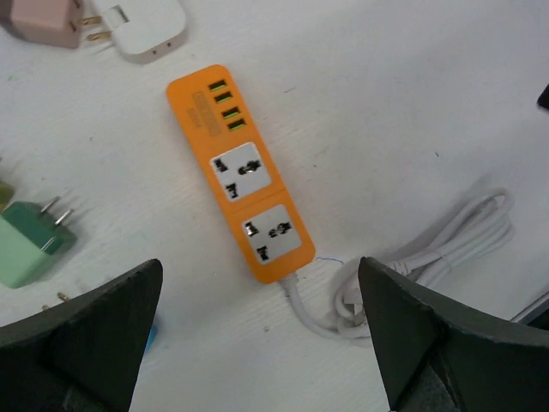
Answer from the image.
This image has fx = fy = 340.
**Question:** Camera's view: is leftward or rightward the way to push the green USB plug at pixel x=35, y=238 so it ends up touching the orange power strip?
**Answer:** Rightward

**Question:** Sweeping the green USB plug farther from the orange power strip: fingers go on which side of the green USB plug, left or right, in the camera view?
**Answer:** Right

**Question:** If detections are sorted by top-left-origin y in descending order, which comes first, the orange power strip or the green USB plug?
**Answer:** The green USB plug

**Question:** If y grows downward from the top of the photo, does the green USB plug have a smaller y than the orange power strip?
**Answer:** No

